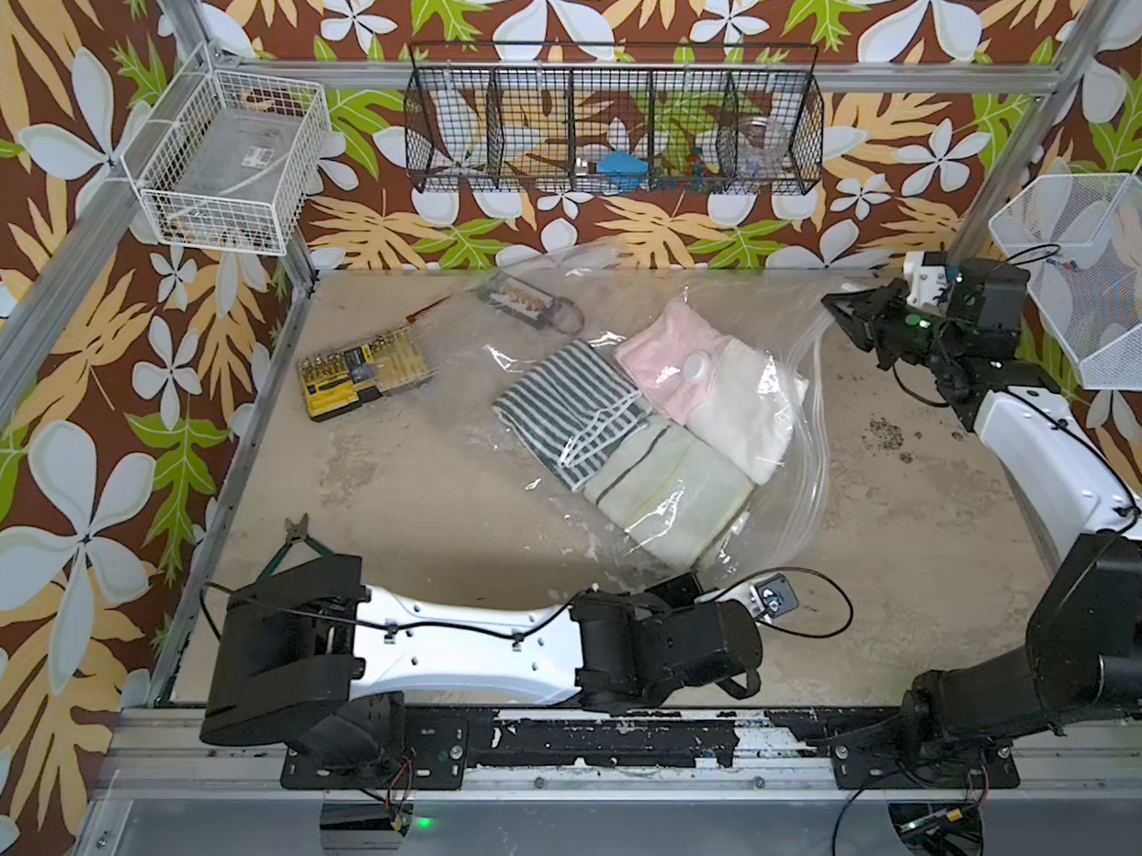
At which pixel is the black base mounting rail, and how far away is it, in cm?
(435, 749), 75.8 cm
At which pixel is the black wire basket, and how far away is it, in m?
(494, 118), 0.985 m
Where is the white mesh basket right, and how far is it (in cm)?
(1140, 289), 82.8 cm
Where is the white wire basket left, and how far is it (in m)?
(219, 152), 0.890 m
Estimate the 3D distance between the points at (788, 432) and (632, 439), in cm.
22.9
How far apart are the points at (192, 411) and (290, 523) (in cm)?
20.2
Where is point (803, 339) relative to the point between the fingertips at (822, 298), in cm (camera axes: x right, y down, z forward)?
-3.2, 5.1, -2.4
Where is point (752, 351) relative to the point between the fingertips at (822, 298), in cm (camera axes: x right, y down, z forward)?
-7.0, 6.7, 7.6
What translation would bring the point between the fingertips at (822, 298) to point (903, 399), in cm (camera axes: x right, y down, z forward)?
4.8, 11.7, -11.7
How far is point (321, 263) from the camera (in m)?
1.26
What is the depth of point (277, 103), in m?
0.95
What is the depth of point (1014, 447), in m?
0.57
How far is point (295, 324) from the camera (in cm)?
122.7
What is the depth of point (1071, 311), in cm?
95.4
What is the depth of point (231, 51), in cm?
93.8
